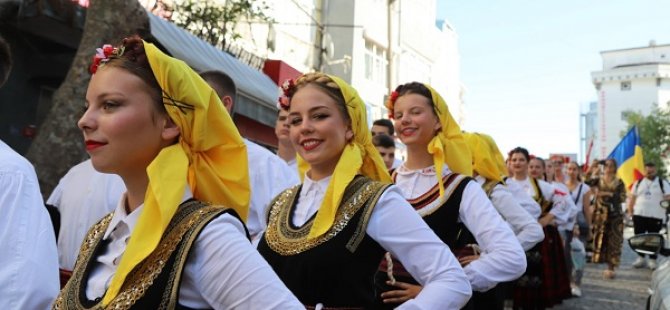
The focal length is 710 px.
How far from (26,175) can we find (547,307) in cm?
672

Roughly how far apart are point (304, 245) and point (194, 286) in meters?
1.02

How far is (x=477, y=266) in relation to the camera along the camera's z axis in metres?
3.65

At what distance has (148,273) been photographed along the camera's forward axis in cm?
181

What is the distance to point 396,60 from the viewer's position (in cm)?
2641

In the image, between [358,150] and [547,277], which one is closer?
[358,150]

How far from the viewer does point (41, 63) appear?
29.2ft

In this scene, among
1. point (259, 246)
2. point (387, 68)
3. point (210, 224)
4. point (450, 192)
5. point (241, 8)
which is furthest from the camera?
point (387, 68)

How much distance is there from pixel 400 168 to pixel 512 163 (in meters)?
4.71

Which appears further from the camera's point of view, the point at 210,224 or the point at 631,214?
the point at 631,214

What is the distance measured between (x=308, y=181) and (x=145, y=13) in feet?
9.72

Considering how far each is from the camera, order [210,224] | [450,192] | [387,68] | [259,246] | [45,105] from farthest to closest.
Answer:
[387,68] > [45,105] > [450,192] > [259,246] > [210,224]

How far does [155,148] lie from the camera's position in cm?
197

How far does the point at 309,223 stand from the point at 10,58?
1.27 meters

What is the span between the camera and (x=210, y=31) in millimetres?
12211

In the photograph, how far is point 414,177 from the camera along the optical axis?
4.22 metres

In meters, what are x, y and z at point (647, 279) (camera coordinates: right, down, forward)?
(5.12, 2.04, 11.68)

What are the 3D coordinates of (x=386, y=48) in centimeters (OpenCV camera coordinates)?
(185, -383, 2562)

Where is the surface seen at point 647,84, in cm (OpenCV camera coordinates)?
(2965, -669, 6762)

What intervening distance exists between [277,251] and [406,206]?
55 cm

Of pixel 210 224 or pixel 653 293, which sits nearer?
pixel 210 224

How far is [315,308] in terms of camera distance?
2.72 m

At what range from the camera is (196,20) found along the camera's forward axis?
12.1 m
